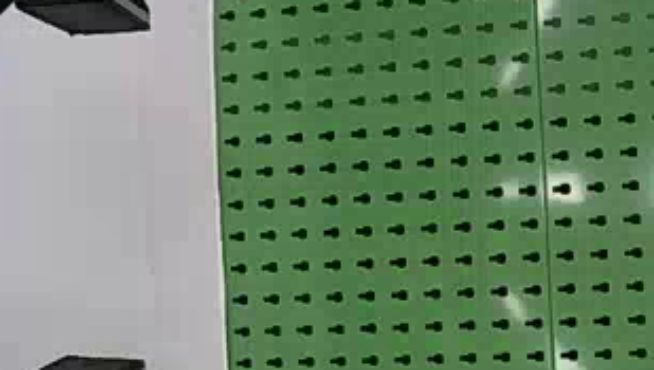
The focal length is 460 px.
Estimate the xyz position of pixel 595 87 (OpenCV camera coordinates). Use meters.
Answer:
(0.406, -0.147, 0.657)

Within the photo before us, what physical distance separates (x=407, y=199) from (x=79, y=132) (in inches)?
17.72

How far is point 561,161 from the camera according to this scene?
2.153 ft

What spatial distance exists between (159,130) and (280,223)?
220 mm

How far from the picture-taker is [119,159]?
62.5 centimetres

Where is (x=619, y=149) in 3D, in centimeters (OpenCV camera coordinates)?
(43.4, -5.4, 64.3)

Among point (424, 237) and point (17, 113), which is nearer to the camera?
point (17, 113)

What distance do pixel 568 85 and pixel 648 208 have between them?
0.217 m

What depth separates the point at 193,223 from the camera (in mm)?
697

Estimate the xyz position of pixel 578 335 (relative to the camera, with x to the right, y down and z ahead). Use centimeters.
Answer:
(37.6, 22.5, 64.6)

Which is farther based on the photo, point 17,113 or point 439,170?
point 439,170

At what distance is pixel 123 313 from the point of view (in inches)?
24.09

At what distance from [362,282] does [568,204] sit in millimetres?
331

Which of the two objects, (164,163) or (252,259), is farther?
(252,259)

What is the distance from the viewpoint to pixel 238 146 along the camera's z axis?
2.408 feet

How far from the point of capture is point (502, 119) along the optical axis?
2.204ft

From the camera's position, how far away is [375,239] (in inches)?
27.46

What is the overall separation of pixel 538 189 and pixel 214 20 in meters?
0.569

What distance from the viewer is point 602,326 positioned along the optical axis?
2.102 feet

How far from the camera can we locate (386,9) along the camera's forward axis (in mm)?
705

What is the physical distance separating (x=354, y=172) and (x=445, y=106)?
0.561 ft
